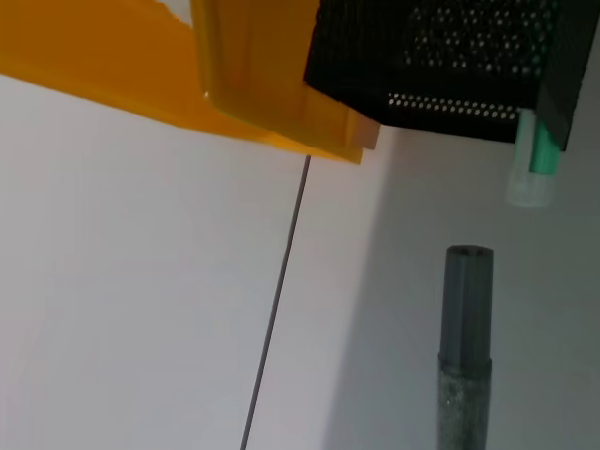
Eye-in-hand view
does the green-and-white stick at (536,162) sit closer to the lens than point (76,192) does
yes
Measure the straight-line distance from the pen holder at (457,47) to the green-and-white stick at (536,162). [centimetres] No need to be exact. Leave out the unit.
7
delta depth point (138,101) vs the pen holder at (457,47) (centimetres)? No need to be exact. Leave out the unit.
21
